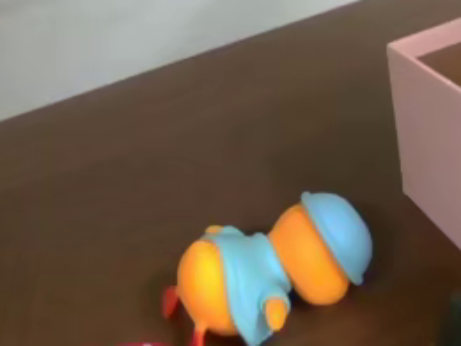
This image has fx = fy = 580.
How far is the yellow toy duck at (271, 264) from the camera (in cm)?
29.6
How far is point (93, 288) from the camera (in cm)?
36.6
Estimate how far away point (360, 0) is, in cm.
62.7
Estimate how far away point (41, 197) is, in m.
0.48
